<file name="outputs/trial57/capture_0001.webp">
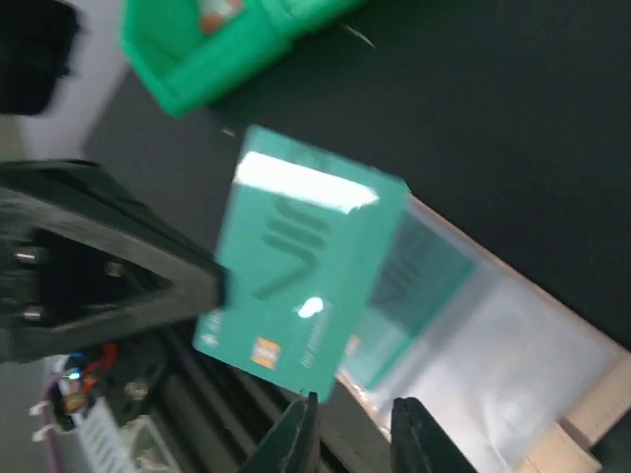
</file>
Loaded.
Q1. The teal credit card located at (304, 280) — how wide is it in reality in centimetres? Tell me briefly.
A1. For the teal credit card located at (304, 280), the width is 5.5 cm.

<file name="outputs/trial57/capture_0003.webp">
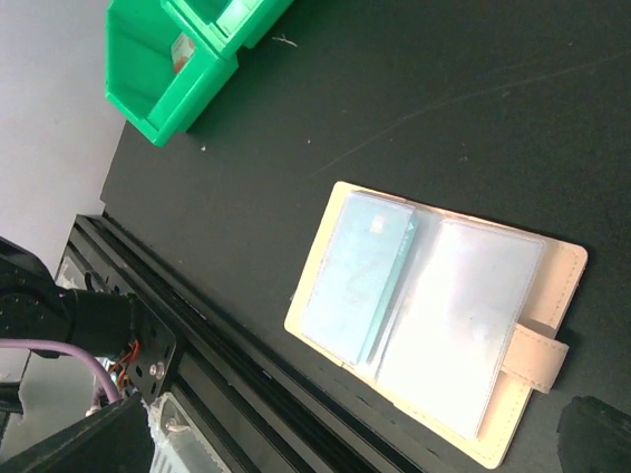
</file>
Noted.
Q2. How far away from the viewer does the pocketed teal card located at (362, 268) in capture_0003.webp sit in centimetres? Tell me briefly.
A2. The pocketed teal card located at (362, 268) in capture_0003.webp is at a depth of 25.4 cm.

